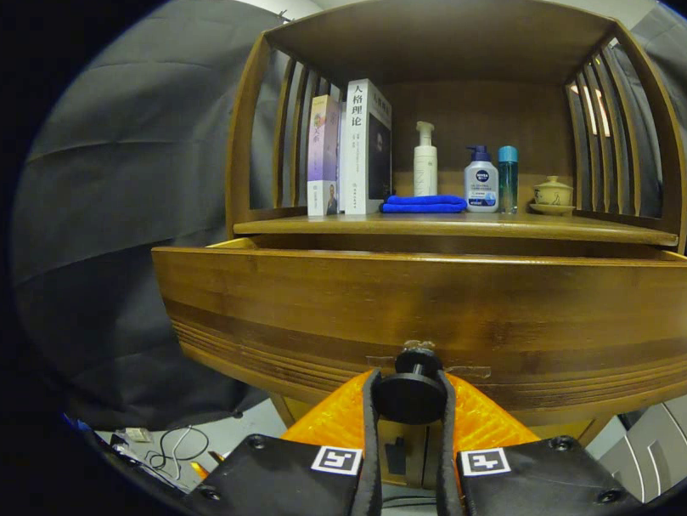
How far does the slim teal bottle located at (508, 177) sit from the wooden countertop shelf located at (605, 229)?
~10.7 inches

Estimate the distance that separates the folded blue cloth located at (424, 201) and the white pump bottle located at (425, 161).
~4.0 inches

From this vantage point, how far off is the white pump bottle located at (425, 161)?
~17.9 inches

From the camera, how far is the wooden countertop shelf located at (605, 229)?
~6.8 inches

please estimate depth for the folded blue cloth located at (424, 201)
~16.5 inches

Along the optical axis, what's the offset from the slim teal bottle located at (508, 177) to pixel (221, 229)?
~17.8 inches

